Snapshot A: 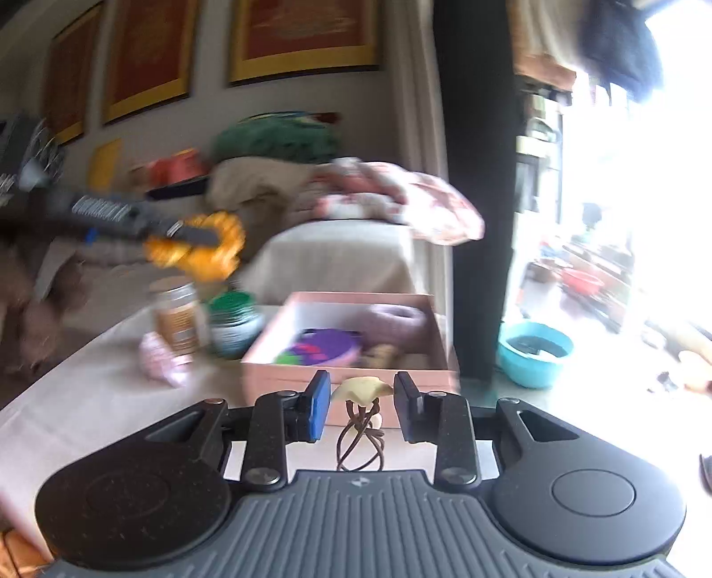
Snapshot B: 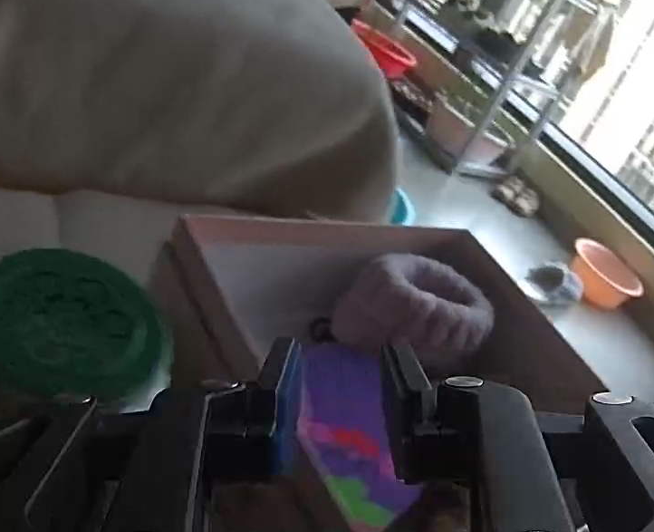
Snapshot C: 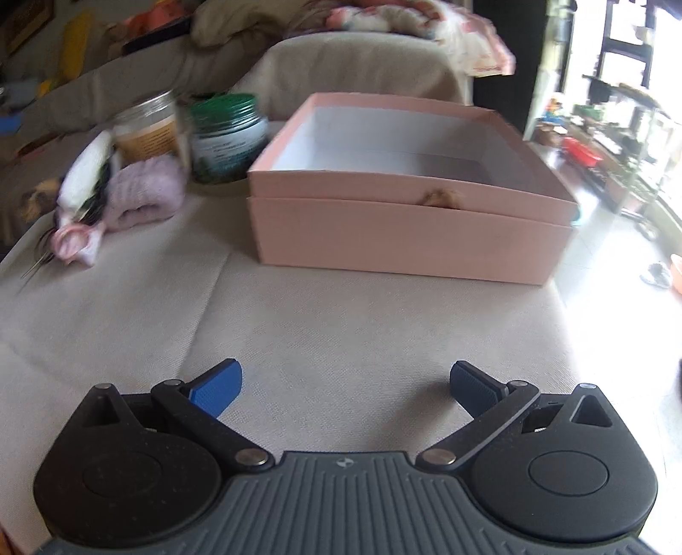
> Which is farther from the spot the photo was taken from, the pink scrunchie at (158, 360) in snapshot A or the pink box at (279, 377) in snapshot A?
the pink scrunchie
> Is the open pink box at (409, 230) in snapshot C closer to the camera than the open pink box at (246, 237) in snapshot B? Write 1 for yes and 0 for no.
1
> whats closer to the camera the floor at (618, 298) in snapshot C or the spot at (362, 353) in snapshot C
the spot at (362, 353) in snapshot C
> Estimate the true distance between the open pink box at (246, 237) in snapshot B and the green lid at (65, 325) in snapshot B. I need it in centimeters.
approx. 12.3 cm
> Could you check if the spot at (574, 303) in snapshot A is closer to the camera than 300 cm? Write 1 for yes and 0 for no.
1
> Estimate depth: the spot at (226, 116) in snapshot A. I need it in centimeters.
approx. 124.9 cm
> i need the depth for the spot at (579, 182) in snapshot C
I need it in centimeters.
approx. 165.9 cm
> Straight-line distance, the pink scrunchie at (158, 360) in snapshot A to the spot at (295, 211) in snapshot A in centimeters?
approx. 59.6 cm
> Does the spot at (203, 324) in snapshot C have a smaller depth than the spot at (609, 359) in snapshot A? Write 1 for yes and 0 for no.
1
